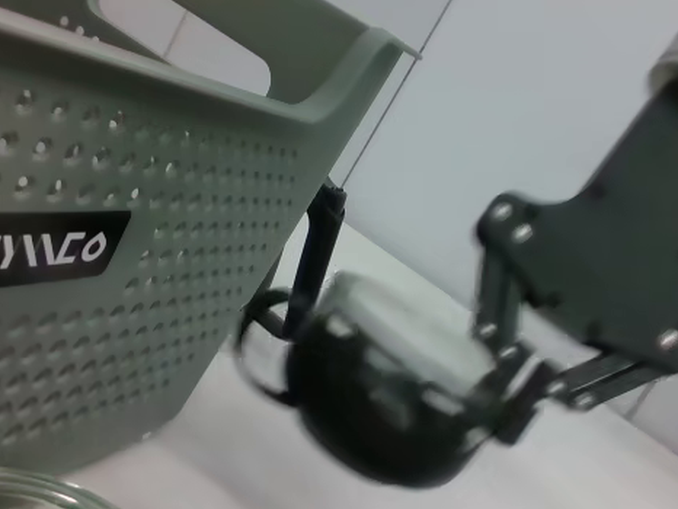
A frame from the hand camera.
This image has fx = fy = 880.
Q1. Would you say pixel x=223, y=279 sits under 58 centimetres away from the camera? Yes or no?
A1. yes

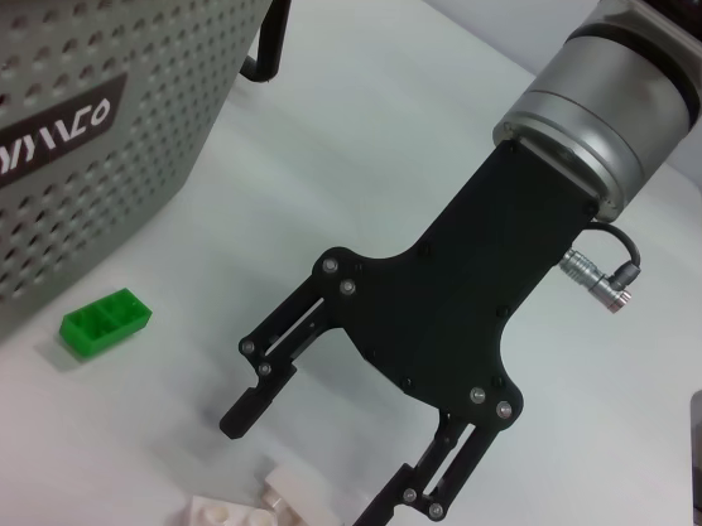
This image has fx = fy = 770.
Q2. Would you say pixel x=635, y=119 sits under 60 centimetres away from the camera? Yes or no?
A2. yes

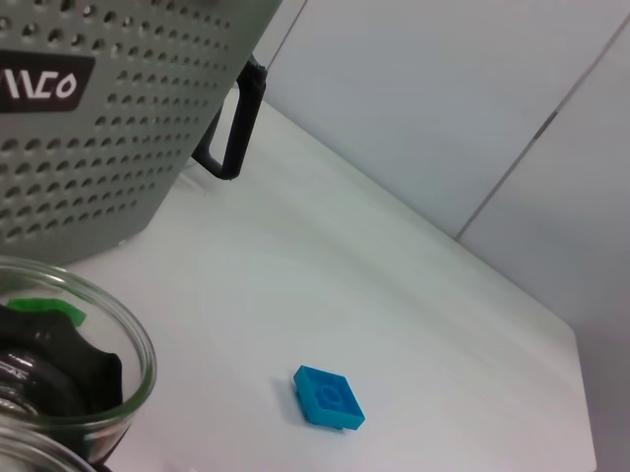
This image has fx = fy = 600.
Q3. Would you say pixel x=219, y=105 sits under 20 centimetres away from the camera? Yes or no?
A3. no

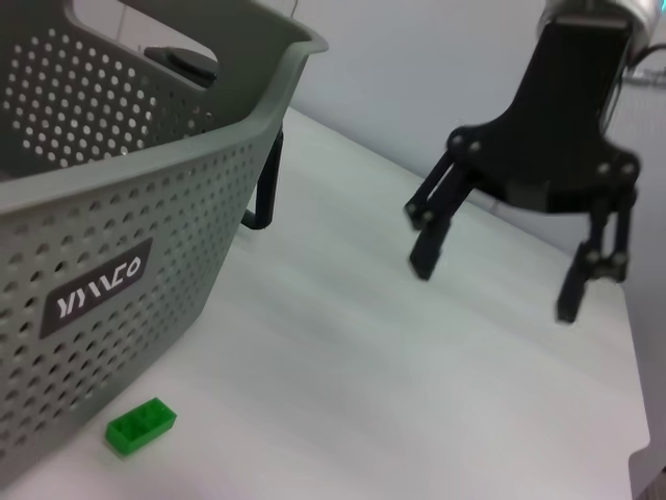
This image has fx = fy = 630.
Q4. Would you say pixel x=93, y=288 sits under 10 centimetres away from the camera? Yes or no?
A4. no

